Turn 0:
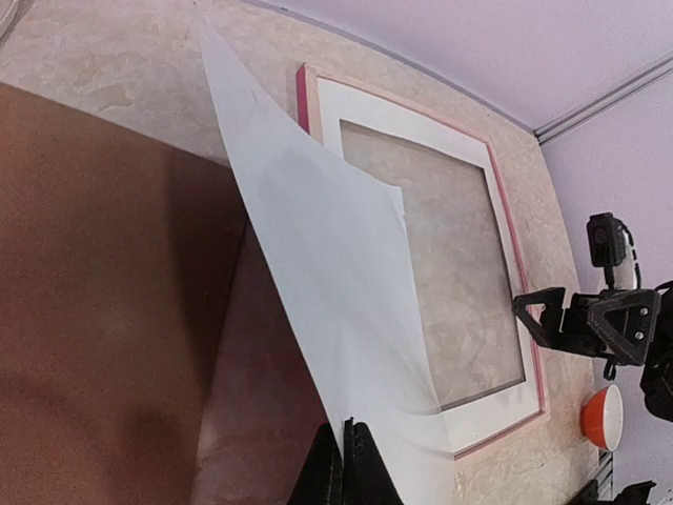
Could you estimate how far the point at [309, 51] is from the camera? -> 0.406 metres
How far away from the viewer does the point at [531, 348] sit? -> 0.451 metres
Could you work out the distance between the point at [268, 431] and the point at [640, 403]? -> 0.731 metres
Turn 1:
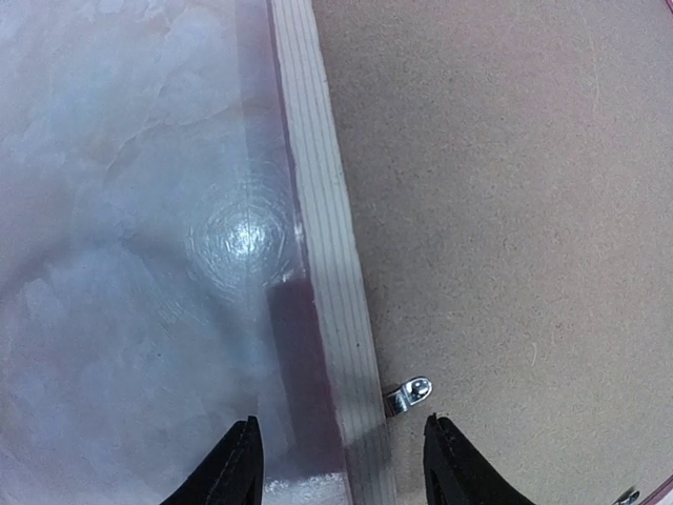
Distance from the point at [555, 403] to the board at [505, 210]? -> 0.078 metres
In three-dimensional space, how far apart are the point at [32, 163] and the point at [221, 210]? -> 0.084 metres
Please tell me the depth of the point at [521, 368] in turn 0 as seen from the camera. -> 0.435 metres
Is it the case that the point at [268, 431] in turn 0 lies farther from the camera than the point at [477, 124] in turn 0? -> nope
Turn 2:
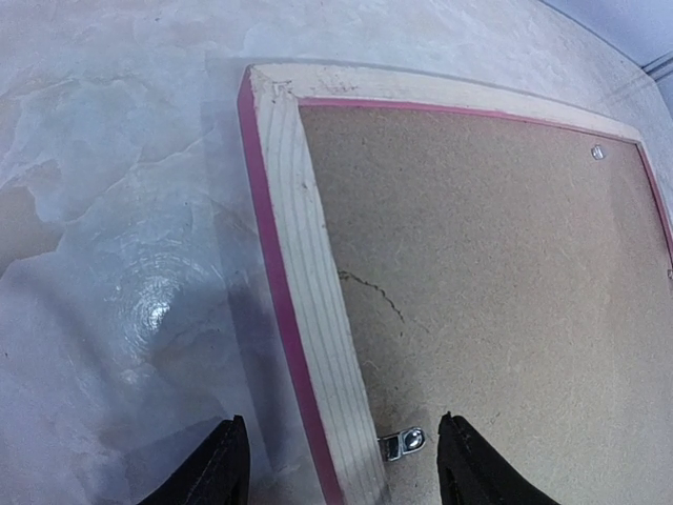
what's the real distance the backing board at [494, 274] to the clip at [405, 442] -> 0.073 metres
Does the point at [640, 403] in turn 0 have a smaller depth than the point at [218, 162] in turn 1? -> nope
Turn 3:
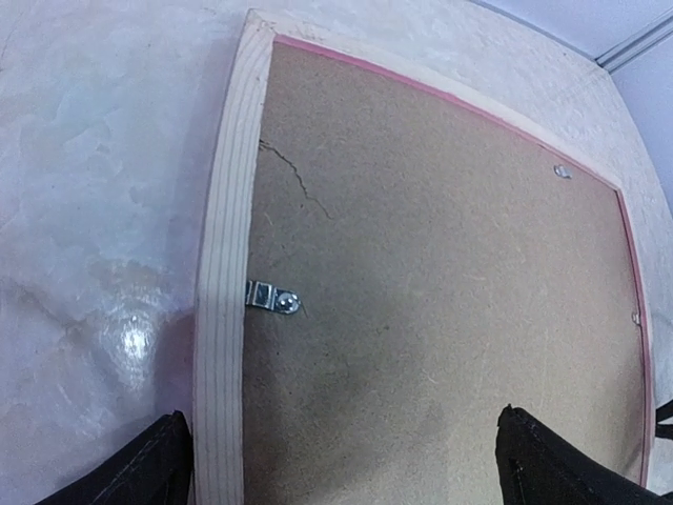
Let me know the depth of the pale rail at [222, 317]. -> 0.111 metres
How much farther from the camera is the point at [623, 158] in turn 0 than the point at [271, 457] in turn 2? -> 0.510 metres
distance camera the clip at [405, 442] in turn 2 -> 0.107 metres
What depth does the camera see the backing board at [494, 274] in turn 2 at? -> 0.138 metres
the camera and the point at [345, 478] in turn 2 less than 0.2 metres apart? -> yep
